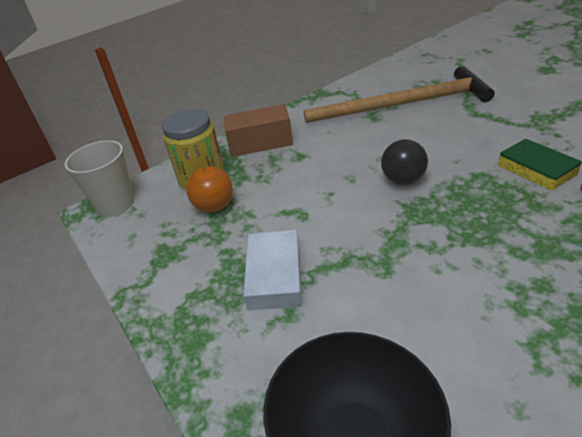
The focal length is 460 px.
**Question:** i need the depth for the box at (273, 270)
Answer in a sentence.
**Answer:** From the viewpoint of this photo, the box at (273, 270) is 22.1 in away.

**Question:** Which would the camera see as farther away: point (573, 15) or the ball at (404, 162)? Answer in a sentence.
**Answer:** Seen from the camera, of point (573, 15) and the ball at (404, 162) the further one is point (573, 15).

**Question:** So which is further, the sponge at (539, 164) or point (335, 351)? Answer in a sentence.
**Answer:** Between the sponge at (539, 164) and point (335, 351), the more distant from the lens is the sponge at (539, 164).

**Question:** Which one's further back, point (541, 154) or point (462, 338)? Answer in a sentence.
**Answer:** Ranking point (541, 154) and point (462, 338) by depth, the farther comes out as point (541, 154).

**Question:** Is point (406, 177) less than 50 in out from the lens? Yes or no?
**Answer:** yes

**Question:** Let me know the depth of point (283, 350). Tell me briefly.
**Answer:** Point (283, 350) is at a depth of 19.9 in.

